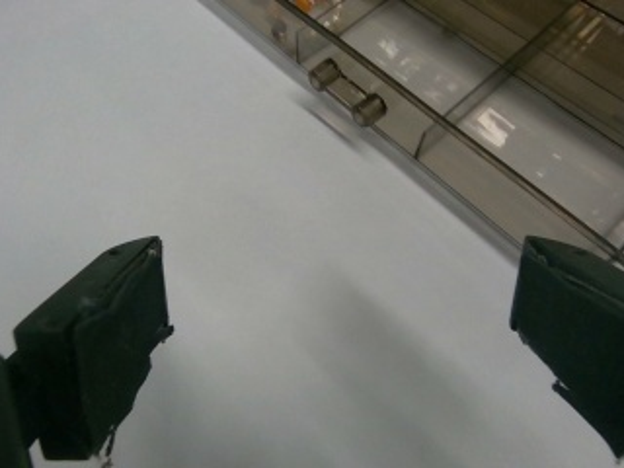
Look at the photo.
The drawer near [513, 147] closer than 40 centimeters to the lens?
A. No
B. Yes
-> B
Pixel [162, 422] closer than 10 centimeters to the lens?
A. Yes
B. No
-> B
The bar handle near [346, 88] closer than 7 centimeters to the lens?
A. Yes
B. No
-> B
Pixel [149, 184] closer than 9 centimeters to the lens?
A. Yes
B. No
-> B
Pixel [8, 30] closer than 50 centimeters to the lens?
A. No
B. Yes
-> B
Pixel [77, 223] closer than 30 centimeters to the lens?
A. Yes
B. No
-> A
